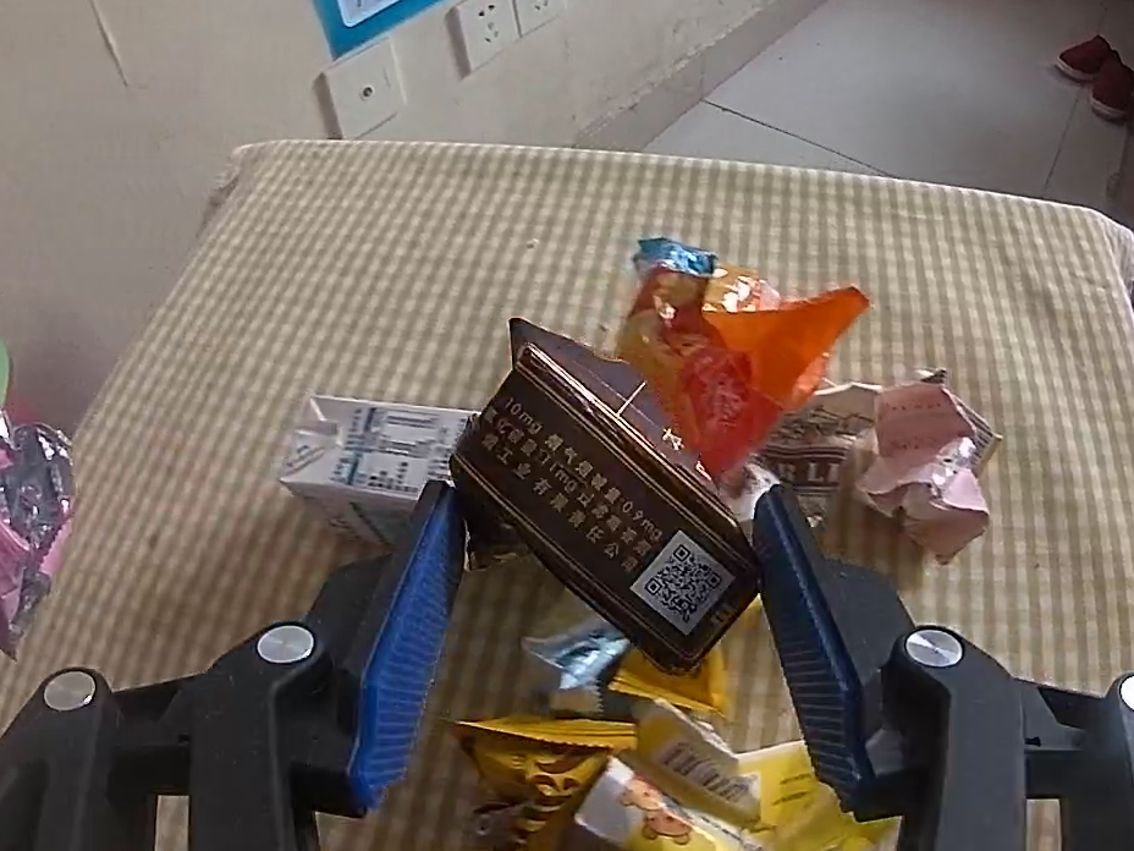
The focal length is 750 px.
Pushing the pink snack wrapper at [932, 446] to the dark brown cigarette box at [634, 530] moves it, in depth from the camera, closer
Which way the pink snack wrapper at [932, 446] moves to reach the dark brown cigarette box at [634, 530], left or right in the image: left.
